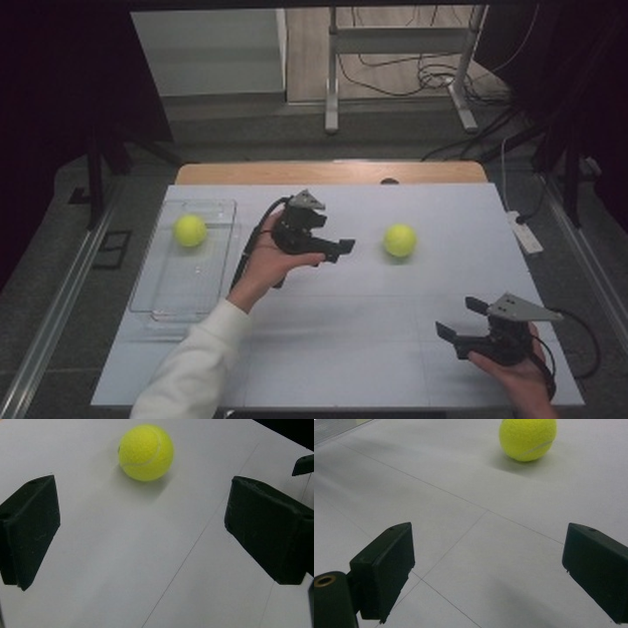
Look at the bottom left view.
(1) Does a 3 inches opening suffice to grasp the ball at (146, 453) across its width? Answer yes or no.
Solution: Yes
